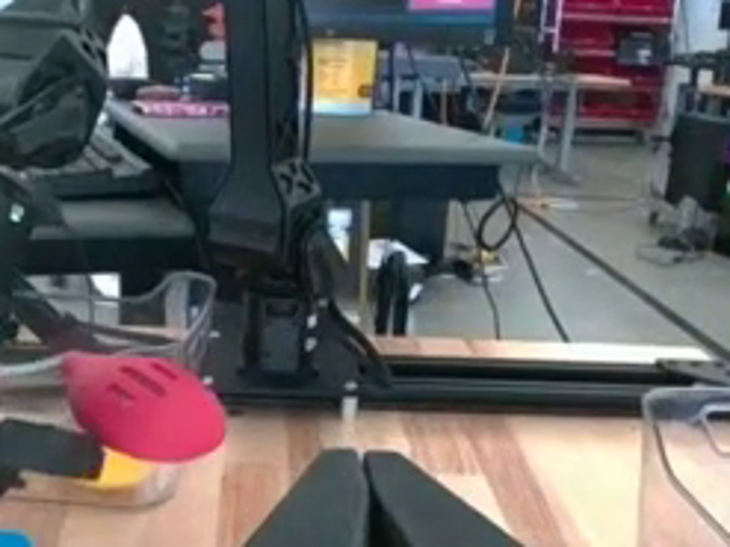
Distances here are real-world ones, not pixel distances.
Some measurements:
[request] How far off is pixel x=223, y=326 from pixel x=350, y=492?
[reply] 0.718 metres
[request] How far off is pixel x=435, y=146 from pixel x=104, y=406?
[reply] 0.771 metres
[request] How far off is pixel x=622, y=489 from pixel x=7, y=208?
[reply] 0.429 metres
[request] What's farther from the viewpoint: pixel x=350, y=492 or pixel x=696, y=226?
[reply] pixel x=696, y=226
